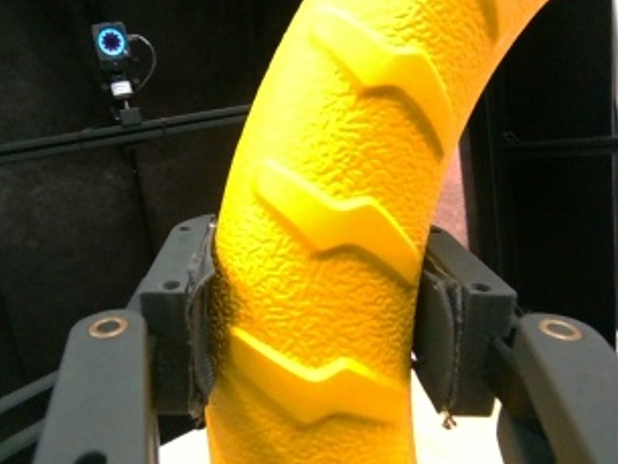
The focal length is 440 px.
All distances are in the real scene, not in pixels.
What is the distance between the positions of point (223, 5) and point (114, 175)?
0.519 m

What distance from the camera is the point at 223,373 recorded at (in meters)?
0.080

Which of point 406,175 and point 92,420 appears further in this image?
point 406,175

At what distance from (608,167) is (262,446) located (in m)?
1.322

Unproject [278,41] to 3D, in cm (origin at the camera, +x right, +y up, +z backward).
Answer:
(-8.3, 51.6, -117.9)

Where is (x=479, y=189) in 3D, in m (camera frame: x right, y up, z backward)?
(0.515, 0.131, -1.393)

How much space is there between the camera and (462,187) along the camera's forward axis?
142.7 centimetres

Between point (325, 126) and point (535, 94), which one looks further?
point (535, 94)

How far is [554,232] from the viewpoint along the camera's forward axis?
1.322 metres

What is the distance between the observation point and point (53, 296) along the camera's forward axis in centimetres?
100.5

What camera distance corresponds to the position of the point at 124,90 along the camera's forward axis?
0.960 metres

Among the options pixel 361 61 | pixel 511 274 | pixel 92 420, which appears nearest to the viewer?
pixel 92 420

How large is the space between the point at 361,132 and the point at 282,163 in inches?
0.54

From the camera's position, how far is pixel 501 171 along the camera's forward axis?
4.458 ft

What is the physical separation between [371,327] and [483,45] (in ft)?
0.168

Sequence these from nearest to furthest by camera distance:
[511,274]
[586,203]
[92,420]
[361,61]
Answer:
[92,420] → [361,61] → [586,203] → [511,274]

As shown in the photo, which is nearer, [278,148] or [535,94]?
[278,148]

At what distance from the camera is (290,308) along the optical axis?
7.4cm

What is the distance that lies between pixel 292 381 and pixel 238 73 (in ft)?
3.837

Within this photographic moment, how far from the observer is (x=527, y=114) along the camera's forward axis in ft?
4.229

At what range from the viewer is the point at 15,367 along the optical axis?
3.226 ft

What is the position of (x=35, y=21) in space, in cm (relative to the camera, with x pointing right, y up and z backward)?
(-60.6, 46.9, -91.4)

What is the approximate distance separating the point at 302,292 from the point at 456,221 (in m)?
1.475
